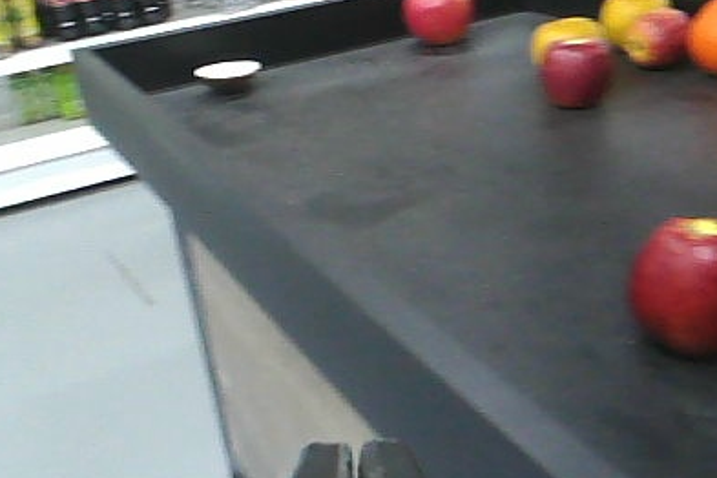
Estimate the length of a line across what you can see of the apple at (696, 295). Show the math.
True span ~ 8.6 cm
Edge pixels: (696, 218), (696, 356)
Span in pixels = 356 - 218 = 138 px
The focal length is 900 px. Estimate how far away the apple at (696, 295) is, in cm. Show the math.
Depth = focal length * true span / span in pixels = 900 * 8.6 / 138 = 56.1 cm
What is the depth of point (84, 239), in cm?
258.2
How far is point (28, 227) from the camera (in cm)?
270.7
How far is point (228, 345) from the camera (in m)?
1.240
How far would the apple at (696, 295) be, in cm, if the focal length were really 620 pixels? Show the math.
Depth = focal length * true span / span in pixels = 620 * 8.6 / 138 = 38.6 cm
